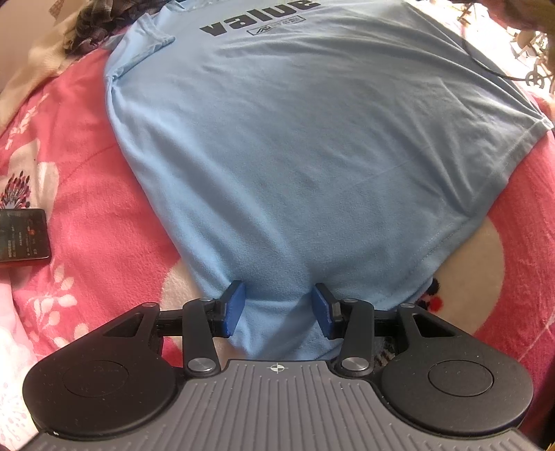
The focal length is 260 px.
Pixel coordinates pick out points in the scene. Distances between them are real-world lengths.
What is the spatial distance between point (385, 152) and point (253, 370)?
0.15 m

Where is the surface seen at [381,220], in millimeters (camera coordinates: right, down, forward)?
(62, -5, 151)

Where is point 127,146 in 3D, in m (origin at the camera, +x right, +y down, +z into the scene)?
(-0.124, -0.066, 0.179)

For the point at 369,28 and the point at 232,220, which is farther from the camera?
the point at 369,28

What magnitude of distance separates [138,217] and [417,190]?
19.2 cm

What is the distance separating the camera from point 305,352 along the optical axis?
128 mm

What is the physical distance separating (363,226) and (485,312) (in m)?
0.11

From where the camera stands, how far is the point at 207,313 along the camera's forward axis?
0.308ft

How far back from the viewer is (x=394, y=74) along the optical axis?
19.8 cm

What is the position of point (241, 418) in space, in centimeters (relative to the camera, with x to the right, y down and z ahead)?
(-0.9, 4.3, 4.7)

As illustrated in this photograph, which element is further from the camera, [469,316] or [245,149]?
[245,149]

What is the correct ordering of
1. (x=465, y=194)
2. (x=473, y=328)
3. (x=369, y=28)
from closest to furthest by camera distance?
(x=473, y=328) < (x=465, y=194) < (x=369, y=28)

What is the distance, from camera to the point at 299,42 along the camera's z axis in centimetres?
22.3

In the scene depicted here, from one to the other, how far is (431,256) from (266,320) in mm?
106

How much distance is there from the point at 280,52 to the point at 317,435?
281 mm

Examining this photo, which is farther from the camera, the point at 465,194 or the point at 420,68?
the point at 420,68

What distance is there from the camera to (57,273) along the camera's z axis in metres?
0.16

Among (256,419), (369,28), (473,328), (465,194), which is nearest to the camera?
(256,419)

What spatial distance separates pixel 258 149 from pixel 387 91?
0.13m

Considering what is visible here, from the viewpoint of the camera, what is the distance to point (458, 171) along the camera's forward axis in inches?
6.14

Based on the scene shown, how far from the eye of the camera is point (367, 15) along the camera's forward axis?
0.820ft

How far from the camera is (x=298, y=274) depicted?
0.454ft

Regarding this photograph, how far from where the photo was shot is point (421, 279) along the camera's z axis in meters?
0.14
